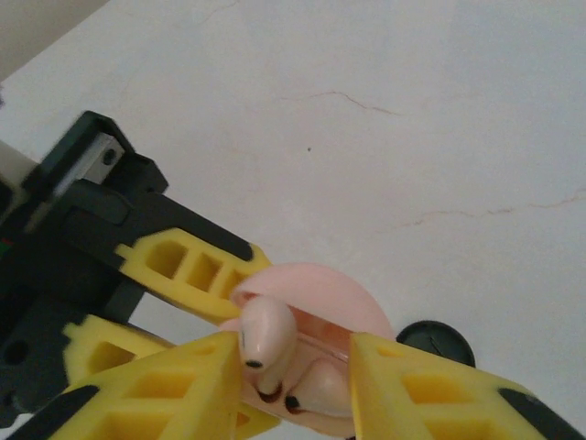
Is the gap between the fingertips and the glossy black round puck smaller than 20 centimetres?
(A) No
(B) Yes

(B)

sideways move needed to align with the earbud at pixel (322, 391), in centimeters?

Right: 0.7 centimetres

